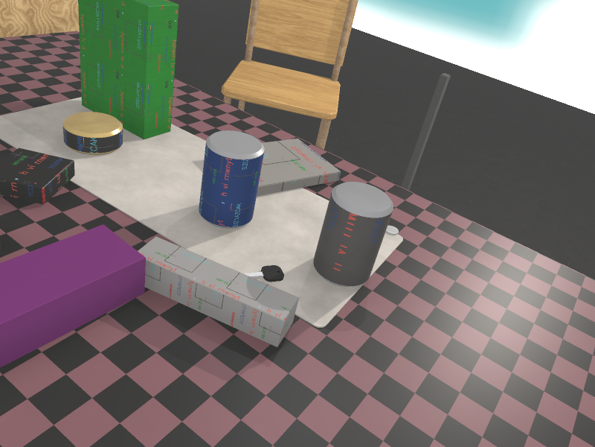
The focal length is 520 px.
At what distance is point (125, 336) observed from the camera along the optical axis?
1.653ft

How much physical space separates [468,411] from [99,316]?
37.9 cm

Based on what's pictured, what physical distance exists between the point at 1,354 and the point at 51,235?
194 mm

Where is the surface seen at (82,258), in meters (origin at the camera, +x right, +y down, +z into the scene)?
(-0.212, 0.034, 0.510)

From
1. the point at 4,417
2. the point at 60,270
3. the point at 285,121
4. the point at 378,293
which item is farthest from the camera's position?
the point at 285,121

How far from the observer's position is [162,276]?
54.6 cm

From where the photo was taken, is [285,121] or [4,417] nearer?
[4,417]

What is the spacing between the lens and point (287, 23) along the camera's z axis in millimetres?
2122

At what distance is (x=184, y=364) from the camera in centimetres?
49.0

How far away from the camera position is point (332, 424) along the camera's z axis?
467 millimetres

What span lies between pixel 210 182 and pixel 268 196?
14.0 centimetres

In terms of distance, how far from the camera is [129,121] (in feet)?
2.78

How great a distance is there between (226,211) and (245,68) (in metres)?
1.60

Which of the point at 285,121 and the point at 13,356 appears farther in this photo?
the point at 285,121

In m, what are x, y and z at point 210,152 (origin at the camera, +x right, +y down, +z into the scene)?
(-0.107, -0.087, 0.633)

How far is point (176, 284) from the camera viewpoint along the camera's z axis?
54.4cm

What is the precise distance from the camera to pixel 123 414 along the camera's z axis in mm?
435
